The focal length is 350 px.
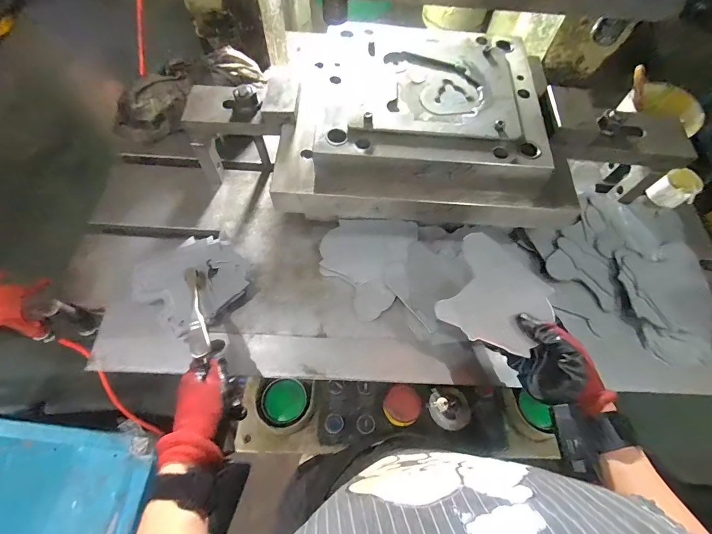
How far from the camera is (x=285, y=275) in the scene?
597 mm

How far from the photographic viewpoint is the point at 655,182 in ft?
2.154

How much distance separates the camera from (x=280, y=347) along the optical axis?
54.2 centimetres

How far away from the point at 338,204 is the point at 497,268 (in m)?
0.238

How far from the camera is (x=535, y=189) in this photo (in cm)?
48.5

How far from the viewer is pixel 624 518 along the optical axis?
22.4 cm

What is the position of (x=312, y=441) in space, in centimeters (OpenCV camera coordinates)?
(-6.9, 27.6, 55.9)

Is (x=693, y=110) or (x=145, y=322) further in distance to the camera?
(x=693, y=110)

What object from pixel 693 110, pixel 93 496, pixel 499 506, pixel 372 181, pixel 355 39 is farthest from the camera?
pixel 93 496

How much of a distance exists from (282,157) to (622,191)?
0.633m

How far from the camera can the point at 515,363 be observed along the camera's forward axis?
0.440 metres

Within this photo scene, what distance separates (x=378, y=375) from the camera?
529mm

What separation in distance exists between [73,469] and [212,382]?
119.2 centimetres

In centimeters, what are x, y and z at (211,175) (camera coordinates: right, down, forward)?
(-26.5, -16.9, 65.2)

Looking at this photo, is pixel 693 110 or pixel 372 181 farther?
pixel 693 110

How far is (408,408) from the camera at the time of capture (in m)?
0.563

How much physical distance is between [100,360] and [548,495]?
0.591 meters

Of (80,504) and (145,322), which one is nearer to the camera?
(145,322)

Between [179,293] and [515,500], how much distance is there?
510 millimetres

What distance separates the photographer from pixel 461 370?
546 mm

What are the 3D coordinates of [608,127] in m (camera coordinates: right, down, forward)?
(0.398, -0.221, 0.558)

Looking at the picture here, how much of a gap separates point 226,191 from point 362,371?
42.0 centimetres

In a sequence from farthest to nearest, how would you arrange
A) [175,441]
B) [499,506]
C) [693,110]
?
[693,110], [175,441], [499,506]
